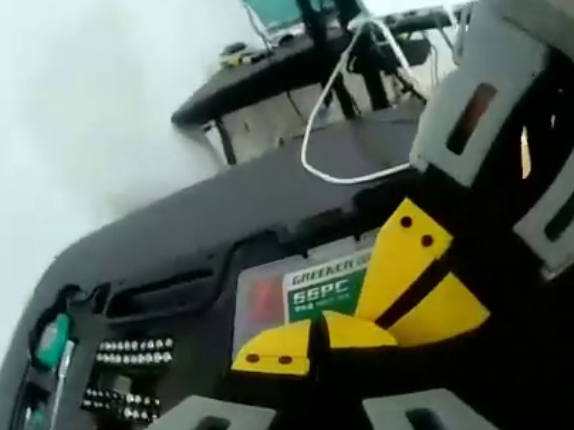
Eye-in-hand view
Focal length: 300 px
**Question:** Give me the range from the camera to the surface at 185,46.
**Answer:** The distance from the camera to the surface at 185,46 is 114.3 centimeters.

**Question:** How far away does the surface at 260,26 sit from the point where this was shot?
**Answer:** Relative to the camera, the surface at 260,26 sits at a depth of 77.8 centimeters.

**Question:** The surface at 191,217 is how far from the camera?
**Answer:** By my estimate, the surface at 191,217 is 29.7 centimeters from the camera.

**Question:** What's the depth of the surface at 87,285 in this frame?
**Answer:** From the viewpoint of this photo, the surface at 87,285 is 27.6 centimeters away.

**Question:** Give the 3D distance separating the surface at 309,288 and the surface at 260,26.
**Answer:** The real-world distance between the surface at 309,288 and the surface at 260,26 is approximately 87.9 centimeters.

**Question:** How far does the surface at 309,288 lie from the point of view of this shot?
**Answer:** Relative to the camera, the surface at 309,288 sits at a depth of 14.2 centimeters.

**Question:** Estimate how far the surface at 191,217 lies from the surface at 199,71 in the physical scene.
**Answer:** The surface at 191,217 lies at a distance from the surface at 199,71 of about 116.7 centimeters.

**Question:** Is the surface at 215,20 nearer the camera than the surface at 199,71, or is it the reverse?
**Answer:** Comparing how far the surface at 215,20 and the surface at 199,71 are from the camera, the nearer is the surface at 199,71.

